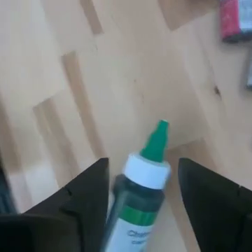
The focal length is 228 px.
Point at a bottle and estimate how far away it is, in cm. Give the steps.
Pixel: (138, 192)
Opposite edges: (115, 182), (164, 192)
Apparent size = sqrt((164 - 115)**2 + (192 - 182)**2) = 50 px
Actual size ~ 3.0 cm
Depth = focal length * actual size / apparent size = 228 * 3.0 / 50 = 13.7 cm
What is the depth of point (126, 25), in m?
0.17
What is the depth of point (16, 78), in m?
0.21
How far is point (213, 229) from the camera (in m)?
0.07
